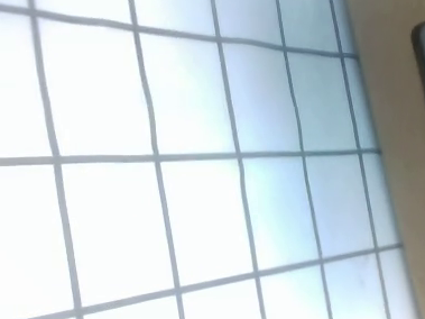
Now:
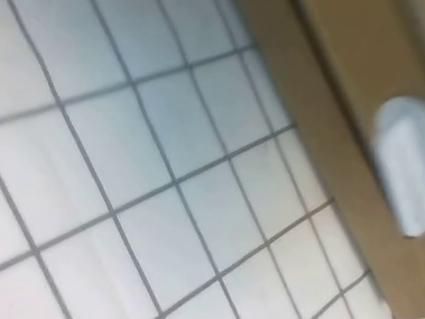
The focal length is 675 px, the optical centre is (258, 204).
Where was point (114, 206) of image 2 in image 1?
[186, 284]
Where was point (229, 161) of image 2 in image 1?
[321, 265]
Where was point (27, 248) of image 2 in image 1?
[78, 308]
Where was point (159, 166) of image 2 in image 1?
[246, 253]
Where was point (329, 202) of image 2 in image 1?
out of view
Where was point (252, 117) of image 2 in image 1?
[358, 225]
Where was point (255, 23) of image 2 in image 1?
[385, 127]
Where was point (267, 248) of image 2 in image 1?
out of view
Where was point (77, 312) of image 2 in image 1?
out of view
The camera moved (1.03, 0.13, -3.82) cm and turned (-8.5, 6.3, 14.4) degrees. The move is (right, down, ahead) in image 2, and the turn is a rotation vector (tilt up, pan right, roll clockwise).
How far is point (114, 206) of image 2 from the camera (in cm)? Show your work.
Match in image 1: (186, 284)
Lens distortion: small
Corrected for the turn = (186, 284) rotated by (8.5, -6.3, -14.4) degrees = (121, 210)
Shift in x = 121 - 114 = 7 px, too small to triangulate
Depth by eye ≈ 28.5 cm
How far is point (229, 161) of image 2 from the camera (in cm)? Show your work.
Match in image 1: (321, 265)
Lens distortion: small
Corrected for the turn = (321, 265) rotated by (8.5, -6.3, -14.4) degrees = (248, 157)
Shift in x = 248 - 229 = 19 px
Pixels from centre = 248 - 258 = -10 px
Depth = (focal length × move right - pixels from centre × move ahead) / shift = (675 × 1.03 - (-10) × (-3.82)) / 19 = (695.25 - 38.2) / 19 = 657.05 / 19 = 34.6 cm
